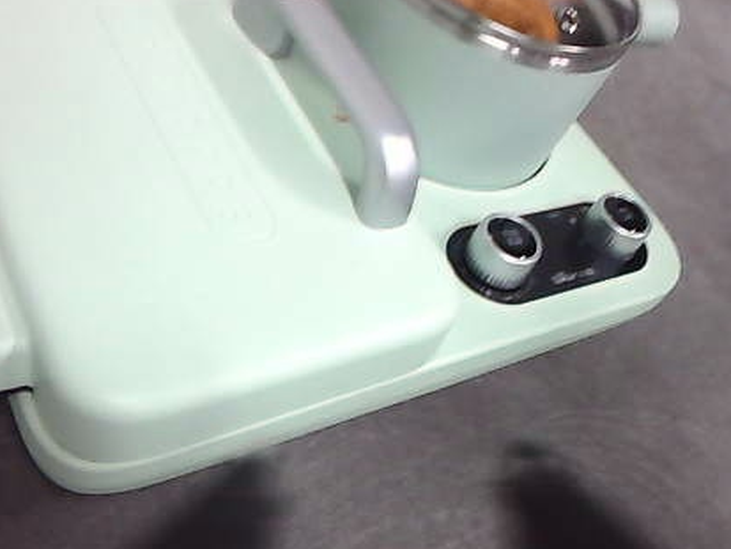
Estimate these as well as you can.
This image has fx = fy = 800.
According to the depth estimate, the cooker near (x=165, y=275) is 28.6 cm from the camera.
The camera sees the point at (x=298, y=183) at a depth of 33.6 cm.
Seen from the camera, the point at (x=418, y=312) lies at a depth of 31.5 cm.
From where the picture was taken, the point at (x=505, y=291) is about 37.1 cm away.
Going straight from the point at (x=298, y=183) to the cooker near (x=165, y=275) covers 7.5 cm.
